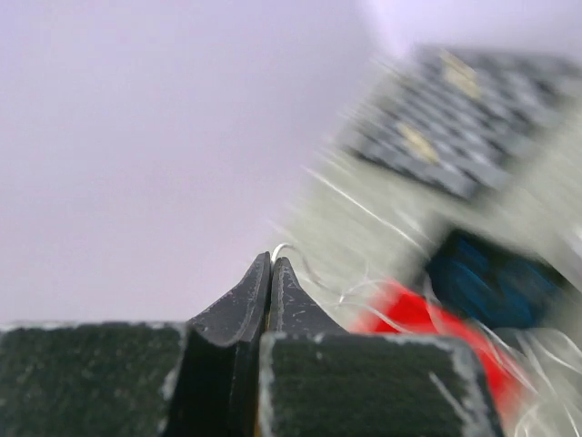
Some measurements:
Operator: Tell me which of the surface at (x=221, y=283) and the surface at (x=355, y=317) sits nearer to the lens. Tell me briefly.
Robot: The surface at (x=355, y=317), by the look of it.
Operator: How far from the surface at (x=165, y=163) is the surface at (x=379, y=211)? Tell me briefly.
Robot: 39.9cm
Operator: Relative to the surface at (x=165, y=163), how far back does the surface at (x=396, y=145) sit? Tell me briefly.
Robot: About 11.6cm.
